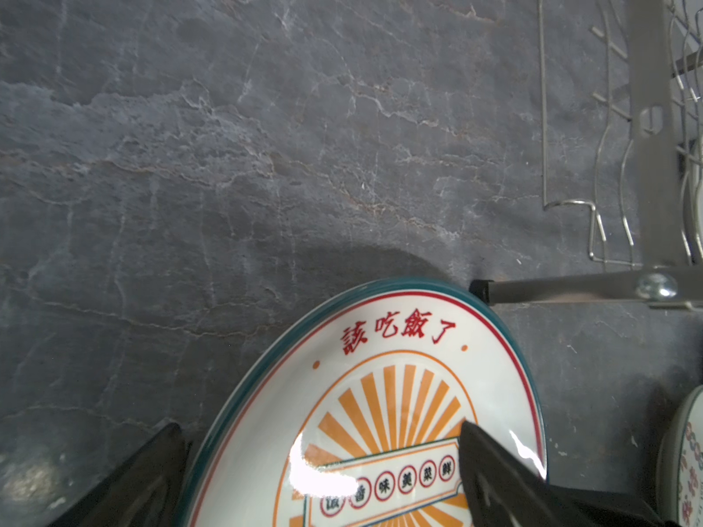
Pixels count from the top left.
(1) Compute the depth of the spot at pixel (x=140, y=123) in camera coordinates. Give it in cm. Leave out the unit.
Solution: 10.3
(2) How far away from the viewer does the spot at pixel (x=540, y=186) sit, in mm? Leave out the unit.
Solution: 246
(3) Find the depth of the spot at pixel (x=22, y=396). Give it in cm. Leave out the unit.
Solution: 8.1
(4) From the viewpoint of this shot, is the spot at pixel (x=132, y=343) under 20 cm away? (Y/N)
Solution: Y
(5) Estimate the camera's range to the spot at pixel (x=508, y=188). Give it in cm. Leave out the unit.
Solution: 22.3
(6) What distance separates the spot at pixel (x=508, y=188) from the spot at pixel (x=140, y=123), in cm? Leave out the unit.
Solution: 22.3
